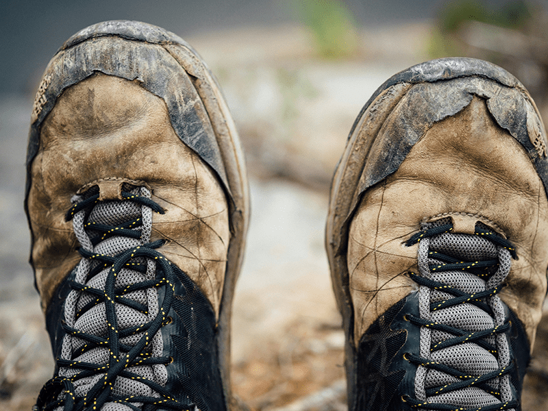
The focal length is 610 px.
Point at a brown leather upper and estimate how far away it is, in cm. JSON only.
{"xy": [125, 152], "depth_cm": 29.6}
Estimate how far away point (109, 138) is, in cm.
29.6
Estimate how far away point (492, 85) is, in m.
0.277
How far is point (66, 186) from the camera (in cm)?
30.1
